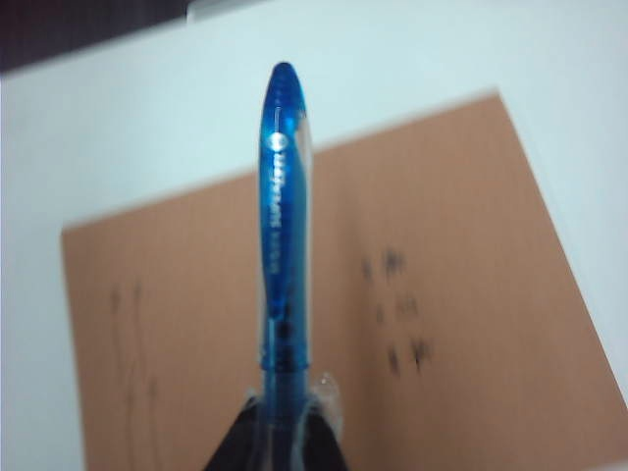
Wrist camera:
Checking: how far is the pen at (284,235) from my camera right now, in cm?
Roughly 9.6 centimeters.
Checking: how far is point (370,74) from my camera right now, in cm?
Roughly 25.9 centimeters.
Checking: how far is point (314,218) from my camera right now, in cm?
Roughly 24.0 centimeters.
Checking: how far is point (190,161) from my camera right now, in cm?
Roughly 25.9 centimeters.
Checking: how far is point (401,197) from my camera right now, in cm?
Roughly 23.8 centimeters.
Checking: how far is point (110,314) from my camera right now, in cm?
Roughly 24.0 centimeters.
